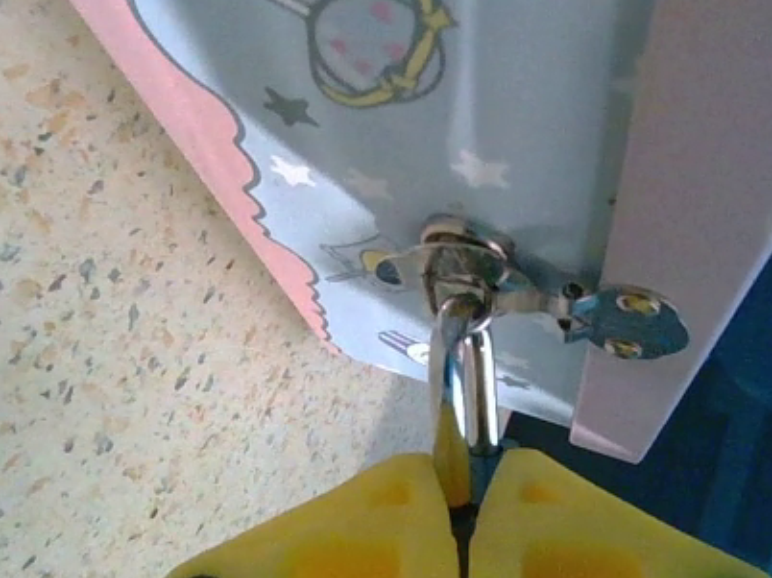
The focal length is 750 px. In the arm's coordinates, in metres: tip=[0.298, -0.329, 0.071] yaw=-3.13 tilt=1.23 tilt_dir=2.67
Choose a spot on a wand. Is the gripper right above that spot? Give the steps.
Wand: pixel (338, 24)
Spot straight below the gripper: (79, 338)
Offset right in the image ~ 0.020 m
Offset up in the image ~ 0.053 m
Image right, in the arm's axes = (cos(yaw), sin(yaw)) = (cos(-3.13), sin(-3.13)) = (-1.000, -0.012)
Image up, in the arm's axes = (-sin(yaw), cos(yaw)) = (0.012, -1.000)
Move = offset right * image right + offset up * image up = 0.020 * (-1.000, -0.012) + 0.053 * (0.012, -1.000) = (-0.019, -0.053) m
Target = tip + move = (0.298, -0.329) + (-0.019, -0.053) = (0.279, -0.382) m
Length of the move = sqrt((-0.019)**2 + (-0.053)**2) = 0.056 m
Lined up (within 0.02 m)? 0.056 >= 0.02, so no
